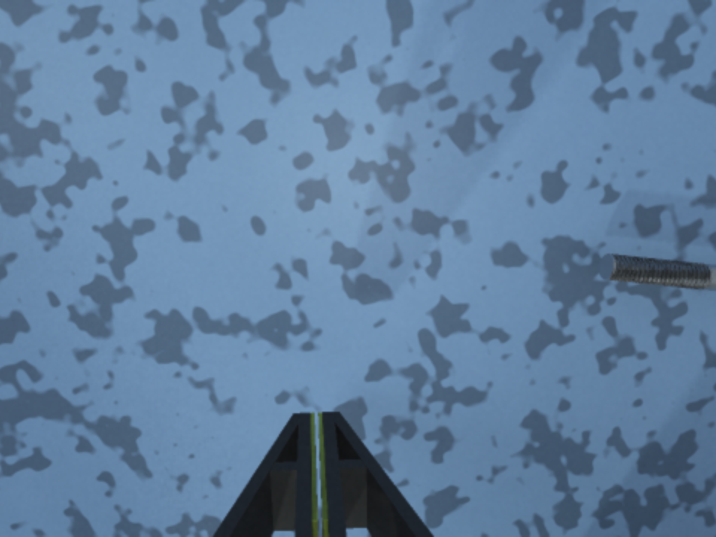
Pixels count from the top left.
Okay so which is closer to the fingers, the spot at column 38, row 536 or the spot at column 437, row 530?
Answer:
spot at column 437, row 530
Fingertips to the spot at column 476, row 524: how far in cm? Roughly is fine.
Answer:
6
